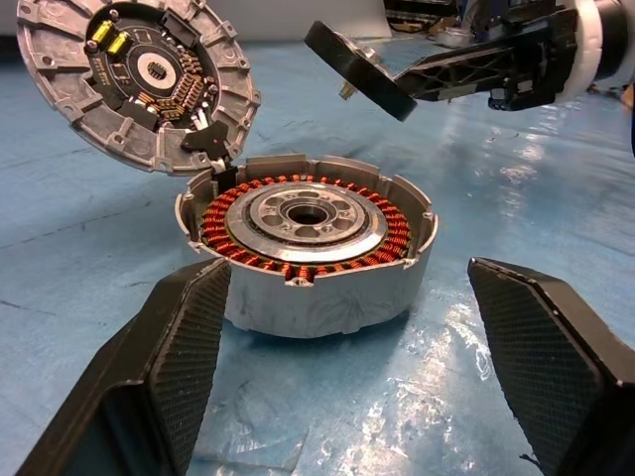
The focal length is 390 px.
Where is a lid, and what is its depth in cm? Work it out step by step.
Location: (149, 76)
Endpoints: (39, 87), (254, 87)
Size in pixels = 254 - 39 = 215 px
True size ≈ 8.9 cm
Depth = focal length · true size / size in pixels = 390 · 8.9 / 215 = 16.1 cm
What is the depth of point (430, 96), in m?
0.231
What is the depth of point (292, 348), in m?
0.130
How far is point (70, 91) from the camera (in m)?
0.131
